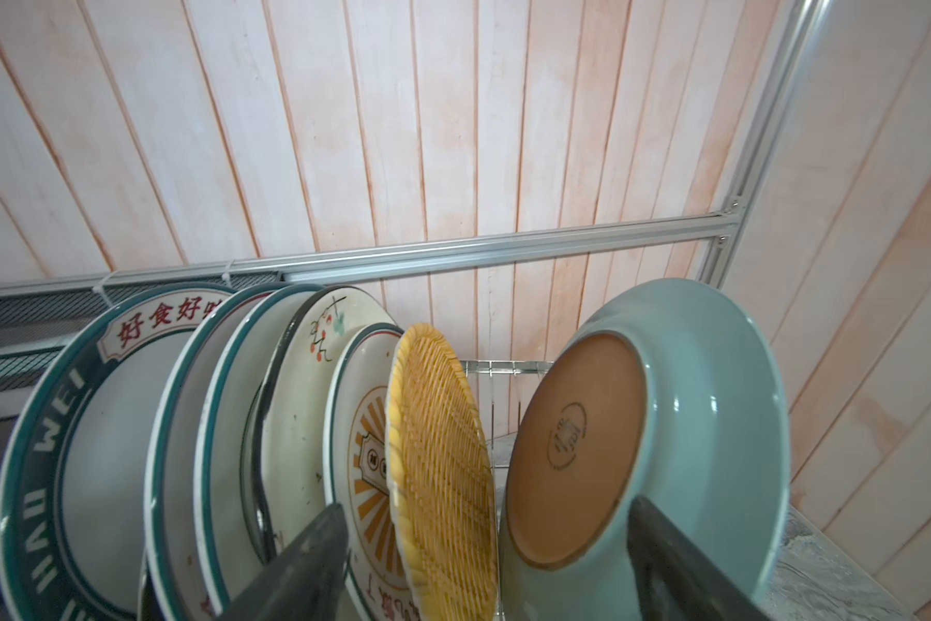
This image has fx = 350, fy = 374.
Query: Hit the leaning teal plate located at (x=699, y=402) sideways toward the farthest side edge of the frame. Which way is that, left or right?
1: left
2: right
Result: 1: left
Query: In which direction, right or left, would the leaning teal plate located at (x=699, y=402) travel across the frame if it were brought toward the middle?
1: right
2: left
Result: 2: left
